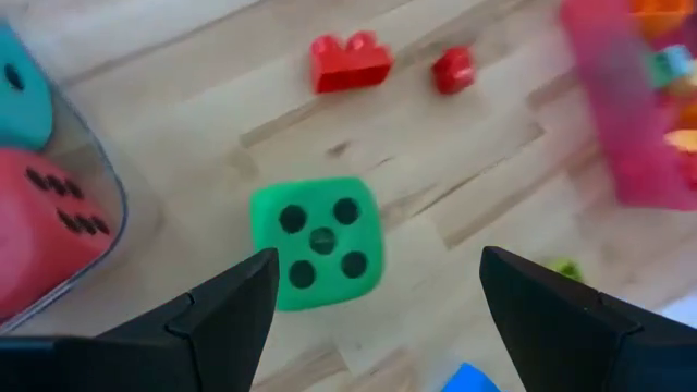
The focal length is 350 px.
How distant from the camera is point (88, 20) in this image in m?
0.266

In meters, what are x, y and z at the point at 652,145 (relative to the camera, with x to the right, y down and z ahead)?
(0.277, -0.050, 0.320)

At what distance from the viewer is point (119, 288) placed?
25.5 cm

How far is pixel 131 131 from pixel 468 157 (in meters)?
0.287

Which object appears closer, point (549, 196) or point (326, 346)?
point (326, 346)

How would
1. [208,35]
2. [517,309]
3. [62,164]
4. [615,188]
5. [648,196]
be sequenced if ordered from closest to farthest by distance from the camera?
[517,309], [62,164], [208,35], [648,196], [615,188]

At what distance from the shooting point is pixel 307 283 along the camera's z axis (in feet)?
0.682

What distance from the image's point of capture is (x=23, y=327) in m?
0.240

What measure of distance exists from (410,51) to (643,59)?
0.670 ft

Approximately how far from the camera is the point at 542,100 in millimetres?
360

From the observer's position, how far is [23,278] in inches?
6.61

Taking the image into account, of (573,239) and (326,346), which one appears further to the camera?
(573,239)

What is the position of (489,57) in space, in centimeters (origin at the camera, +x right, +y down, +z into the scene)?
(13.7, -14.2, 35.0)

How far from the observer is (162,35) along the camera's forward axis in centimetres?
27.8

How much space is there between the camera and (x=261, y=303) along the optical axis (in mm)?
91

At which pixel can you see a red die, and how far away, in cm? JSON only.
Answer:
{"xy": [49, 222], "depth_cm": 18.1}

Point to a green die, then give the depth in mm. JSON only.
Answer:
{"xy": [317, 245], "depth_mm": 212}

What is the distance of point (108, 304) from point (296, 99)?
21.1 centimetres

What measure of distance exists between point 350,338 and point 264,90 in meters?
0.217
